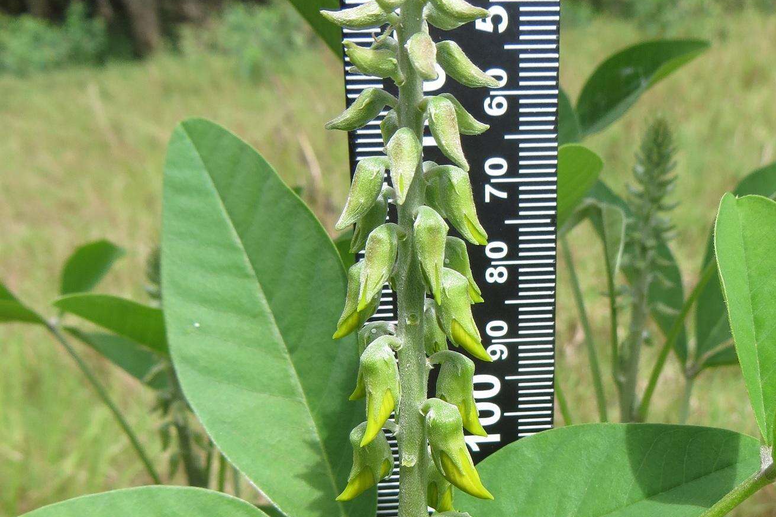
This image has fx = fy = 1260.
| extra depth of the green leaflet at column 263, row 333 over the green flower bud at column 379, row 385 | 4.6 cm |
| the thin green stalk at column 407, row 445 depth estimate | 15.6 cm |
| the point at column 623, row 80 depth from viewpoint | 26.4 cm |
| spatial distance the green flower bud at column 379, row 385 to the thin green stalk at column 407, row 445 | 0.9 cm |
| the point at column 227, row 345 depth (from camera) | 19.6 cm |
